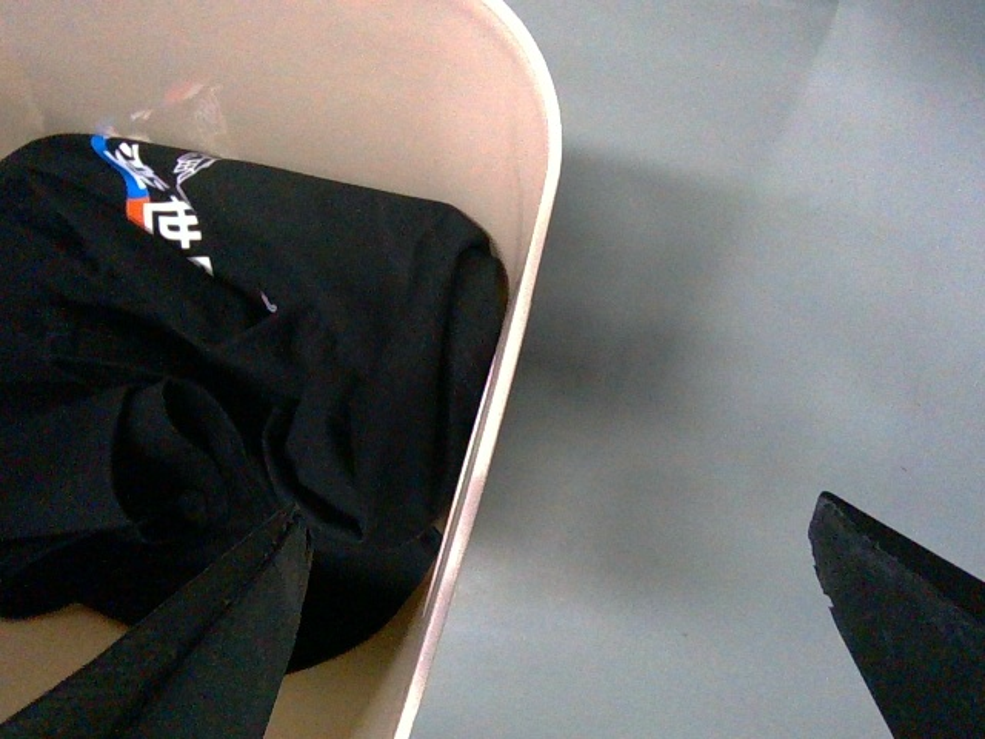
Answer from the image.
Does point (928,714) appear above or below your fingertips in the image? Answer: below
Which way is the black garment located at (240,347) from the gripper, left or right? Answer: left
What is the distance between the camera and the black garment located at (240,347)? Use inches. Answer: approx. 12.6 inches
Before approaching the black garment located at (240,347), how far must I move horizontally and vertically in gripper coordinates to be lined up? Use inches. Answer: left by 5.5 inches, down by 3.0 inches
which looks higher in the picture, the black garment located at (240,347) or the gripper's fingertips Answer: the black garment located at (240,347)
